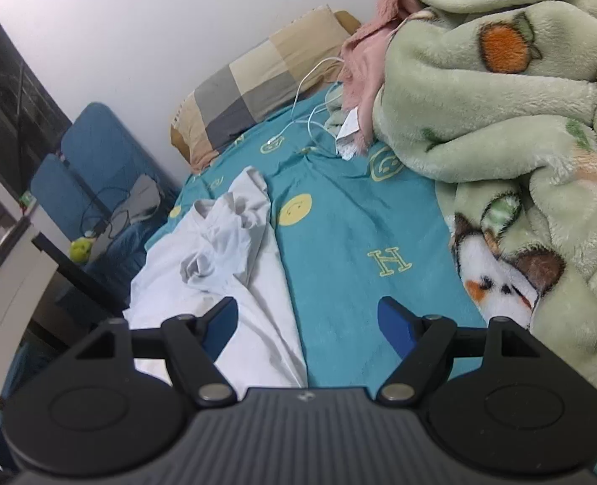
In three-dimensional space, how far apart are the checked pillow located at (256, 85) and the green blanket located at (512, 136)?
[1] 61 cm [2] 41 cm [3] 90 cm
[3]
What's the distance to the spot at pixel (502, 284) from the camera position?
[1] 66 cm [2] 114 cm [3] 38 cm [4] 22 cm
[4]
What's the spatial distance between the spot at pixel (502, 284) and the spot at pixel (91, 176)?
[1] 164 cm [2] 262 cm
[1]
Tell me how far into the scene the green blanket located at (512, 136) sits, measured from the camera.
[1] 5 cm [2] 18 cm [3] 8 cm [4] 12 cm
[2]
